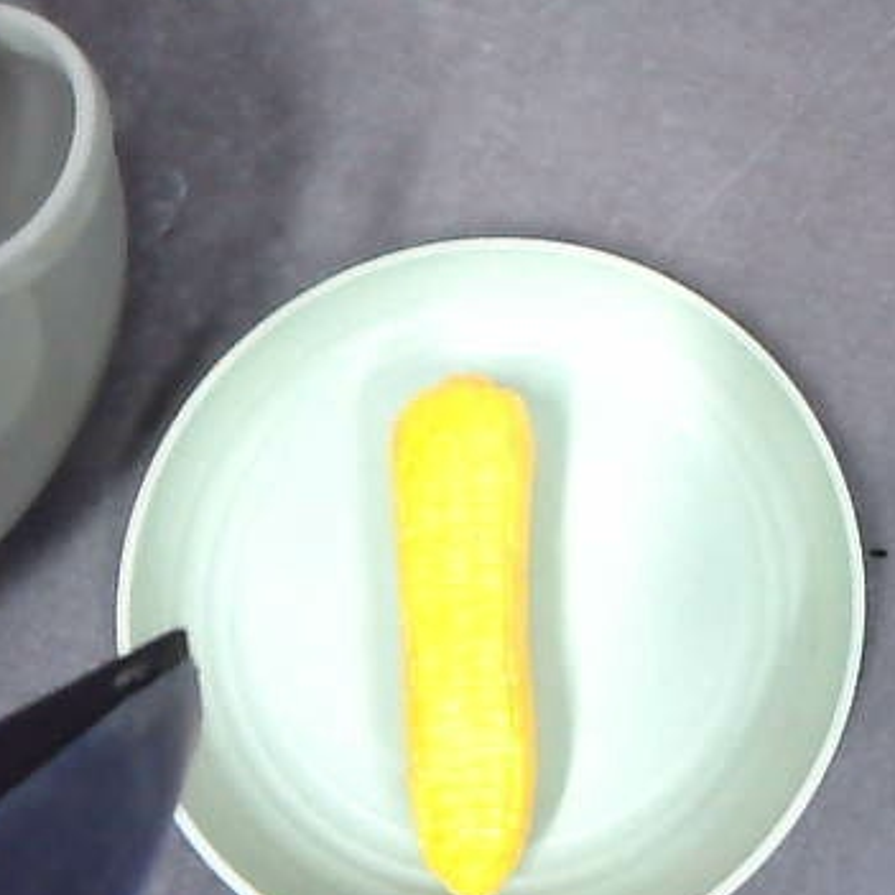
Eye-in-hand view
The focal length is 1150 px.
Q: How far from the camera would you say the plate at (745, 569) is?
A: 32.7 centimetres.
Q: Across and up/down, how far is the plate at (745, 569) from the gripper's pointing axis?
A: 5.3 centimetres to the right / 8.1 centimetres down.
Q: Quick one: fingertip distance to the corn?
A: 16.1 centimetres.
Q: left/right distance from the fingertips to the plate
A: 5.3 centimetres to the right.
